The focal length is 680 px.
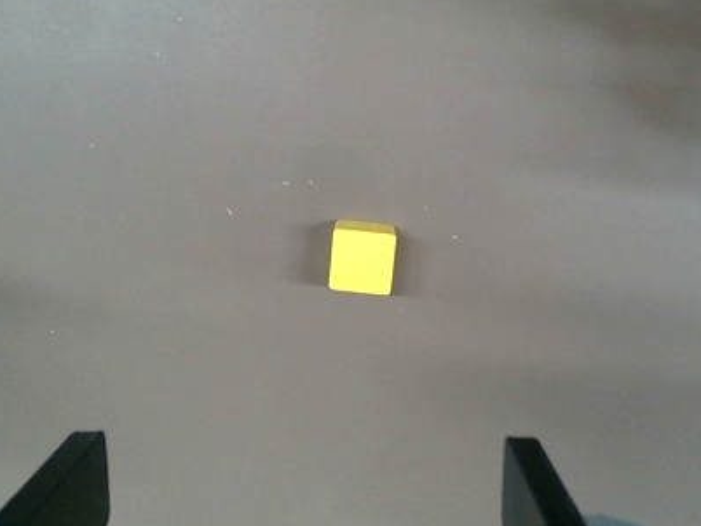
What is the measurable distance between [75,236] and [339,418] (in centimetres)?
28.2

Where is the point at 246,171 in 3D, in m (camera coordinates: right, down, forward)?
(-0.088, -0.078, 0.567)

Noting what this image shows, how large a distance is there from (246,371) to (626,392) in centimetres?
33.8

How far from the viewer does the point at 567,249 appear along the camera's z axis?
0.576 m

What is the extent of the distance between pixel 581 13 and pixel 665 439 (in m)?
0.383

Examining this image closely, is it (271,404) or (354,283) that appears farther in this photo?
(271,404)

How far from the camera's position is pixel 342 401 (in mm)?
614

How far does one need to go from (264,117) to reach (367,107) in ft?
0.283

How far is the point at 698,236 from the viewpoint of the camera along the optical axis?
57.0 centimetres

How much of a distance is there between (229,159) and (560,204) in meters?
0.282

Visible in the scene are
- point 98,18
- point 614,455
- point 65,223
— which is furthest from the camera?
point 614,455

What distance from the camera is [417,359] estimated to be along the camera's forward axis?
0.603m

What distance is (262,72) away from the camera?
1.795 ft

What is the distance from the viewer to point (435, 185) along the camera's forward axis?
0.566 metres

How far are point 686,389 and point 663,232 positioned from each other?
14.5 centimetres

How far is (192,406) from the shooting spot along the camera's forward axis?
619mm

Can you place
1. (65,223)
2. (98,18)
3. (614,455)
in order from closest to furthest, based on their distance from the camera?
(98,18), (65,223), (614,455)

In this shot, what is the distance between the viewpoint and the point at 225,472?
0.633 metres

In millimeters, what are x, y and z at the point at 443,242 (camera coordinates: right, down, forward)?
(80, -18, 578)

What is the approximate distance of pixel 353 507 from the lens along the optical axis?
0.638 m

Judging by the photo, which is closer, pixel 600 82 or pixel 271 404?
pixel 600 82

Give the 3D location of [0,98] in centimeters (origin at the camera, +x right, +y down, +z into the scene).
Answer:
(-29.4, -13.9, 55.8)
